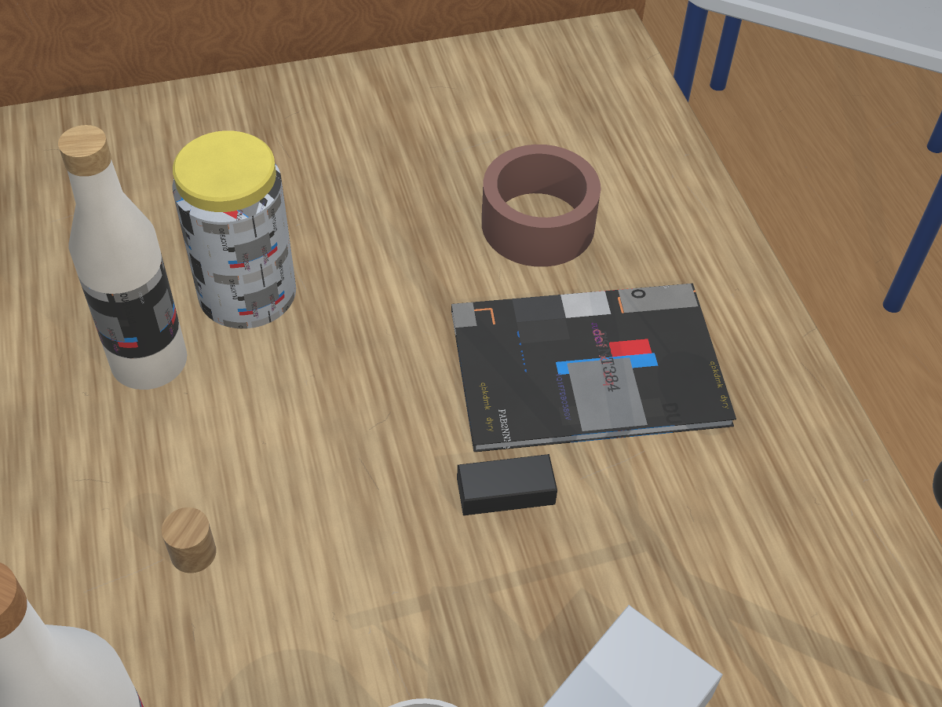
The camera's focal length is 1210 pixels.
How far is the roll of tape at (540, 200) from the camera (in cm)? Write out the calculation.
True size ~ 10.9 cm
Edge pixels: (538, 266), (543, 145)
Apparent size = sqrt((543 - 538)**2 + (266 - 145)**2) = 121 px
Depth = focal length * true size / apparent size = 1210 * 10.9 / 121 = 109.0 cm
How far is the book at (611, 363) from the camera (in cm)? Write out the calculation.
True size ~ 20.3 cm
Edge pixels: (462, 378), (714, 353)
Apparent size = sqrt((714 - 462)**2 + (378 - 353)**2) = 253 px
Depth = focal length * true size / apparent size = 1210 * 20.3 / 253 = 97.1 cm
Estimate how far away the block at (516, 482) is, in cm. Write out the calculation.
True size ~ 6.9 cm
Edge pixels: (459, 490), (554, 478)
Apparent size = sqrt((554 - 459)**2 + (490 - 478)**2) = 96 px
Depth = focal length * true size / apparent size = 1210 * 6.9 / 96 = 87.0 cm
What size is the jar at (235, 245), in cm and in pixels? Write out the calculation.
True size ~ 16.0 cm
Edge pixels: (219, 131), (247, 327)
Apparent size = sqrt((247 - 219)**2 + (327 - 131)**2) = 198 px
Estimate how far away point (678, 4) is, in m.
2.272
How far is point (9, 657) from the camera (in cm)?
53.0
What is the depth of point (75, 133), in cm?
78.4
